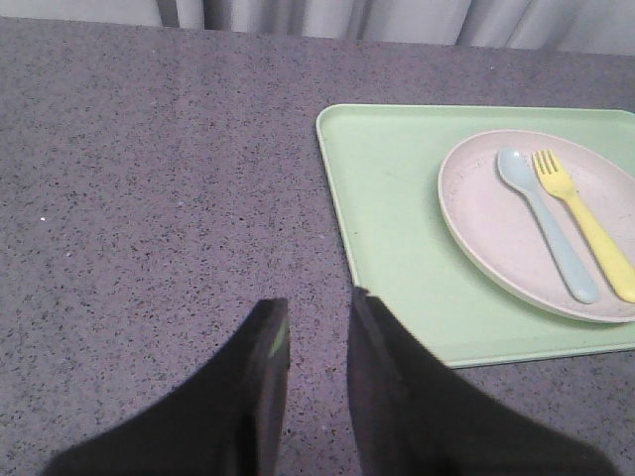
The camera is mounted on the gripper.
| lens-to-point (589, 114) distance | 0.533 m |
| depth difference (point (384, 124) farther than point (216, 177)) | 0.075 m |
| point (16, 412) camera range | 0.266 m |
| point (509, 67) depth (from camera) | 0.590 m |
